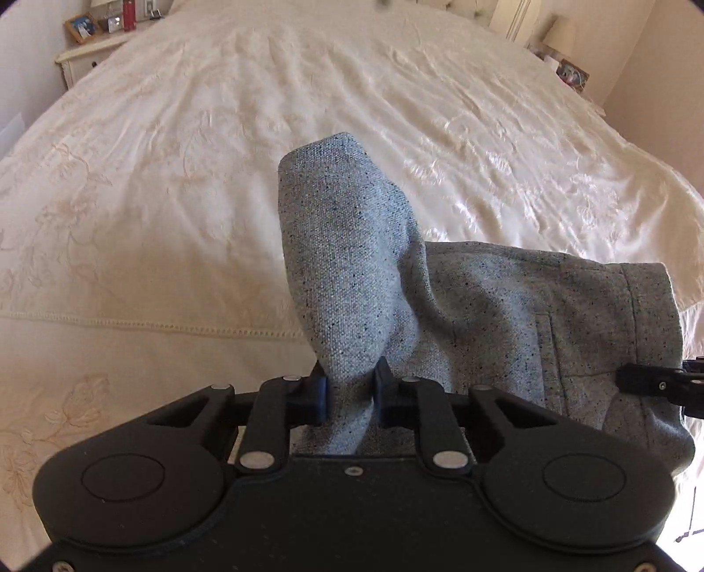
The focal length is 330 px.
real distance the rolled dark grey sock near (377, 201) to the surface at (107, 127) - No rolled dark grey sock visible
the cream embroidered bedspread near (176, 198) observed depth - 301 mm
